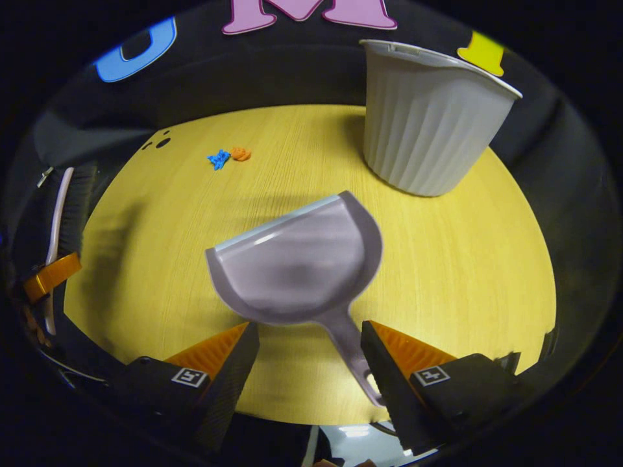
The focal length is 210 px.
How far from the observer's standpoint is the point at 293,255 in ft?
0.803

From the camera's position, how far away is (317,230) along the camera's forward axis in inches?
10.18

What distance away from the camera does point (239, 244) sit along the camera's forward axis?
9.85 inches

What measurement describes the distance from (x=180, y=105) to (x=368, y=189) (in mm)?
656

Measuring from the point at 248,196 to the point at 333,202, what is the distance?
13.5 cm

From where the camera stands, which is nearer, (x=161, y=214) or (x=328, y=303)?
(x=328, y=303)

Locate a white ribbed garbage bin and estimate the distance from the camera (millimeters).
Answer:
[429, 123], 165 millimeters

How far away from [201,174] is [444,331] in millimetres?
487

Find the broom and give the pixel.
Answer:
(61, 207)

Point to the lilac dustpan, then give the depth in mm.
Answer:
(299,266), 239 mm

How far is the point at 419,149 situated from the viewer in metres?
0.201

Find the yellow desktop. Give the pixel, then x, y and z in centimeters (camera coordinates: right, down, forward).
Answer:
(461, 272), at (19.7, 5.7, 21.7)

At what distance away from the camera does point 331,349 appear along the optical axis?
187mm

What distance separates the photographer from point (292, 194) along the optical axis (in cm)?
30.3

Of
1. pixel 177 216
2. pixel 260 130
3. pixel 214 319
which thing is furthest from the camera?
pixel 260 130

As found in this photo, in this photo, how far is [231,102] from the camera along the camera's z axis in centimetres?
47.1

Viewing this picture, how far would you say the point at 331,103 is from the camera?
483mm

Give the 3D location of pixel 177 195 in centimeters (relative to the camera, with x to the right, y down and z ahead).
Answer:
(-25.3, -8.4, 32.9)

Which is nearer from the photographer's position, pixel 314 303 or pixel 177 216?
pixel 314 303

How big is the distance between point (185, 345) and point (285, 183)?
303mm

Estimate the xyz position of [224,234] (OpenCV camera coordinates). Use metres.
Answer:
(-0.123, 0.001, 0.274)
